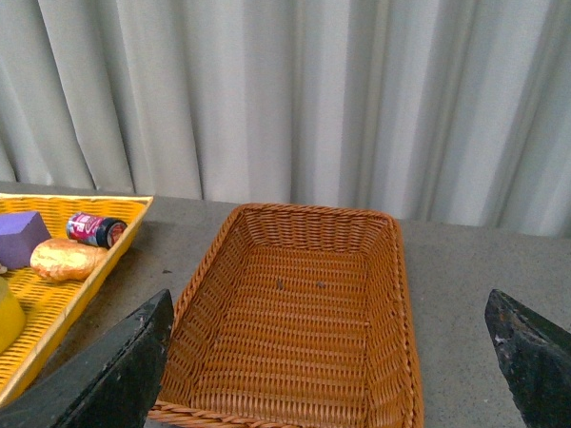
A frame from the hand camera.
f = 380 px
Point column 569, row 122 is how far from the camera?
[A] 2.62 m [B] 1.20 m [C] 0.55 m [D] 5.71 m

C

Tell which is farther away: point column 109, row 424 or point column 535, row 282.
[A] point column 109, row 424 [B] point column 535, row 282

B

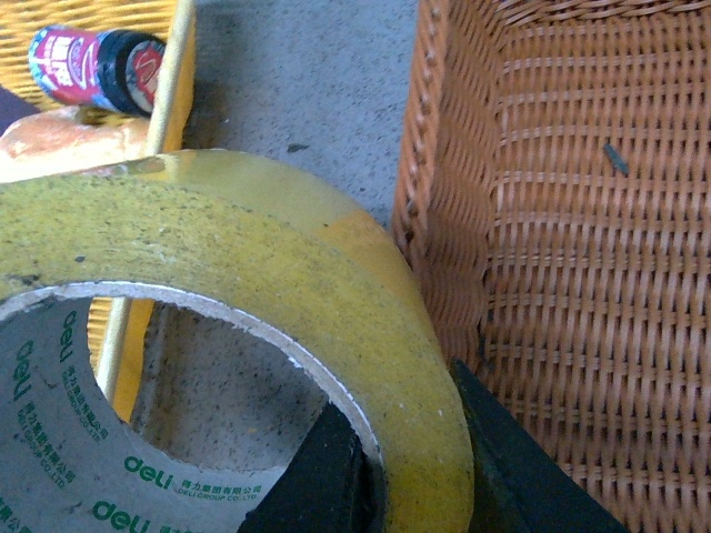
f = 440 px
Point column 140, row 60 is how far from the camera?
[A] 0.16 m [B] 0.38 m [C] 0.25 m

C

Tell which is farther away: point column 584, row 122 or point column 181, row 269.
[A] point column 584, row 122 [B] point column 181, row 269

A

